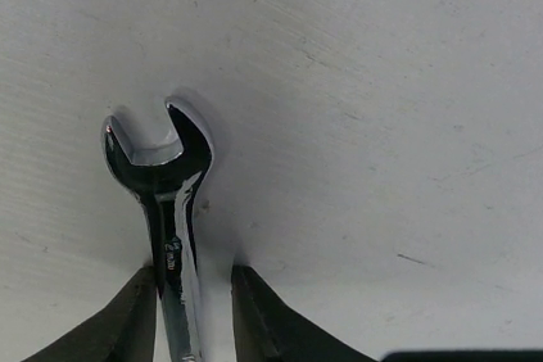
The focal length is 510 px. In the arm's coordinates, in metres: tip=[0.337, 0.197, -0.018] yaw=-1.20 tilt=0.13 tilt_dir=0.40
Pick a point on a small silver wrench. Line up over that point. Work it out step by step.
Small silver wrench: at (172, 259)
Spot straight below the gripper: (193, 277)
Offset right in the image ≈ -0.005 m
Offset up in the image ≈ 0.015 m
Image right, in the arm's axes = (cos(yaw), sin(yaw)) = (cos(-1.20), sin(-1.20)) = (0.362, -0.932)
Image up, in the arm's axes = (-sin(yaw), cos(yaw)) = (0.932, 0.362)
Move = offset right · image right + offset up · image up = -0.005 · (0.362, -0.932) + 0.015 · (0.932, 0.362) = (0.012, 0.010) m
Goal = tip + move = (0.337, 0.197) + (0.012, 0.010) = (0.349, 0.207) m
Distance to move = √(0.012² + 0.010²) = 0.016 m
Lined up to begin with (within 0.02 m)? 0.016 < 0.02, so yes
